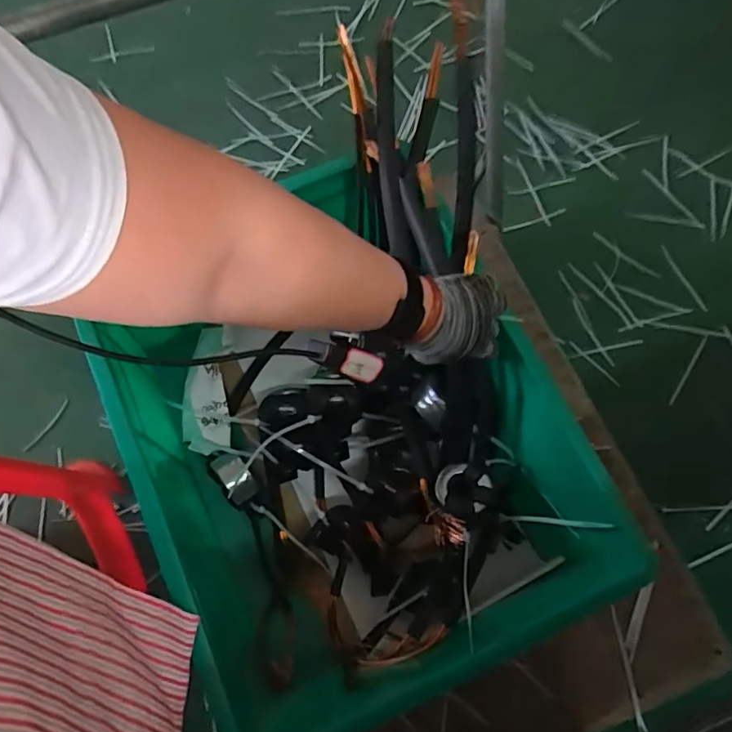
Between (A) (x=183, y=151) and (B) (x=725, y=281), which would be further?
(B) (x=725, y=281)

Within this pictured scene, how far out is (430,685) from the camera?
1.476 ft

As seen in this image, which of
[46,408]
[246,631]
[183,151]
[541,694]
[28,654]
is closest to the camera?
[183,151]

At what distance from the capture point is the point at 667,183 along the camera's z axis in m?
1.11

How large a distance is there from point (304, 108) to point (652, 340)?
2.598 ft

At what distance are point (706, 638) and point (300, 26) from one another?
137.3cm

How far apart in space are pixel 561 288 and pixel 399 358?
51.8 centimetres

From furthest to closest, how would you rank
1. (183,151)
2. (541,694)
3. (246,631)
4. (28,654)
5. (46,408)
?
(46,408) > (541,694) > (246,631) > (28,654) > (183,151)

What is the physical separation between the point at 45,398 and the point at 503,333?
2.458 feet

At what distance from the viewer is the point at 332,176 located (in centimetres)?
63.0

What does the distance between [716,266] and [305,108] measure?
86.3cm

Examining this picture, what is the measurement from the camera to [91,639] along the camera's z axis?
1.162 feet

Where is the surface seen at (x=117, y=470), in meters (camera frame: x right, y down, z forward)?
(-0.408, 0.172, 0.846)

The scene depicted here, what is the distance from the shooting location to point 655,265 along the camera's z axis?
104.1cm

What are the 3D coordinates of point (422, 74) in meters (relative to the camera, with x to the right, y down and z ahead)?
(0.113, -0.599, 1.179)

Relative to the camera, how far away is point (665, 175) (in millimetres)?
1104

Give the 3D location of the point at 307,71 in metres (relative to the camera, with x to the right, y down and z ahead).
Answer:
(-0.127, -0.612, 1.173)

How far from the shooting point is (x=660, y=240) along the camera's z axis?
1.06 meters

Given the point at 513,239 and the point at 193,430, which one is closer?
the point at 193,430

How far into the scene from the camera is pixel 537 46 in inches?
48.75

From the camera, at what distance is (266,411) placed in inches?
25.87

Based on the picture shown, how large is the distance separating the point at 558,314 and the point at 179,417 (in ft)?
2.26

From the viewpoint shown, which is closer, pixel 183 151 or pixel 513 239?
pixel 183 151
